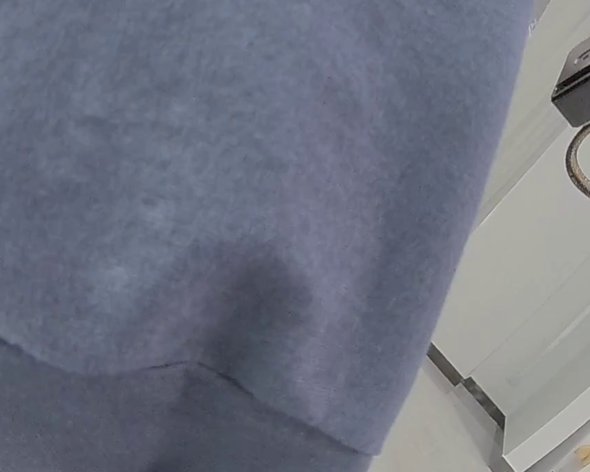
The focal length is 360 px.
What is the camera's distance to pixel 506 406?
2.021 metres

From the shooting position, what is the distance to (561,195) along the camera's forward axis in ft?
6.753

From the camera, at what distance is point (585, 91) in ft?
0.345

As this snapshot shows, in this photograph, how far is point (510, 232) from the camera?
2.179 metres

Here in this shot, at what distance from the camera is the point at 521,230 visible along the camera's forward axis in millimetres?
2147

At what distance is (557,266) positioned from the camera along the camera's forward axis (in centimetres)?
199.4

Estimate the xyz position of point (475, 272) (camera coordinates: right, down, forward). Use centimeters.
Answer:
(121.5, 21.5, 224.4)

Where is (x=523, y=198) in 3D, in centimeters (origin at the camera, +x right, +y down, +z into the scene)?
(153.1, -30.6, 217.7)

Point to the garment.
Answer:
(116, 121)

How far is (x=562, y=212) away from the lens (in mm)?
2039

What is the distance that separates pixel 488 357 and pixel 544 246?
845 millimetres

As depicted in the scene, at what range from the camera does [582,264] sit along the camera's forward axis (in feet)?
6.317
